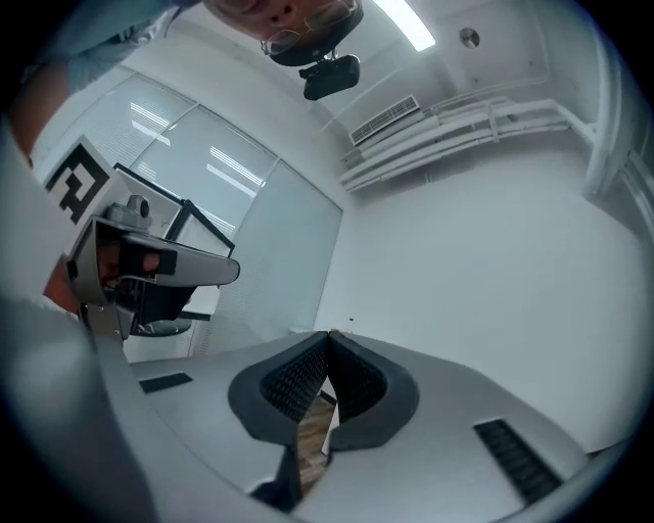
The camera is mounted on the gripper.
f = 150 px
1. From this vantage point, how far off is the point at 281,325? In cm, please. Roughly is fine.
I'd estimate 138 centimetres.
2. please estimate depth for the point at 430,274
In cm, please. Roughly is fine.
I'd estimate 120 centimetres.
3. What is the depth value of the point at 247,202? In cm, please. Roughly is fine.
127 centimetres or so.
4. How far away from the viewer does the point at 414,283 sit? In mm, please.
Its depth is about 1278 millimetres.
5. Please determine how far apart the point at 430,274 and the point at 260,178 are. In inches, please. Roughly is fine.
About 71 inches apart.
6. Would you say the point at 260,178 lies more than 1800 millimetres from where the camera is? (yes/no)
no
